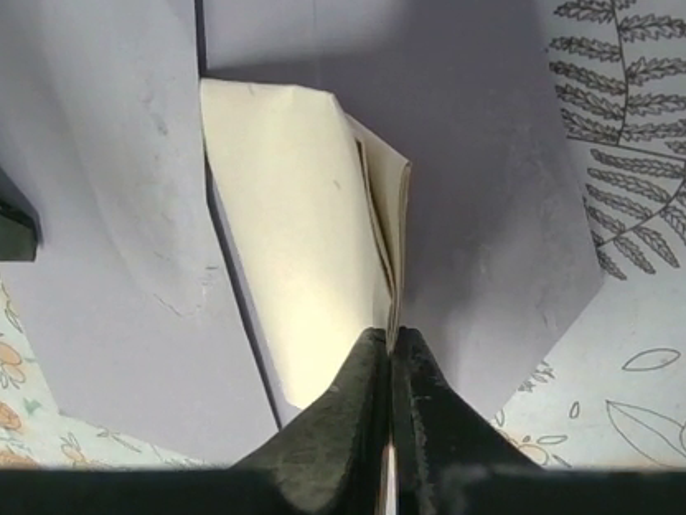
Taking depth into account, what's the distance between the spot at <267, 164> and the spot at <541, 251>?
[A] 0.098 m
[B] 0.059 m
[B] 0.059 m
Is the spot at <645, 307> less than 0.07 m out from the lens?
[A] Yes
[B] No
[B] No
Which is at less depth: the spot at <208, 360> or the spot at <541, 251>?
[A] the spot at <541, 251>
[B] the spot at <208, 360>
[A] the spot at <541, 251>
camera-to-spot at <665, 406> minus camera-to-spot at <635, 212>?
[A] 0.024 m
[B] 0.055 m
[C] 0.037 m
[A] 0.024 m
checking depth order, the spot at <523, 99> or the spot at <267, 164> nearer the camera?
[A] the spot at <523, 99>
[B] the spot at <267, 164>
[A] the spot at <523, 99>
Using depth, how far is the spot at <208, 360> from the spot at <645, 307>?
[A] 0.349 m
[B] 0.593 m
[C] 0.121 m
[D] 0.206 m
[C] 0.121 m
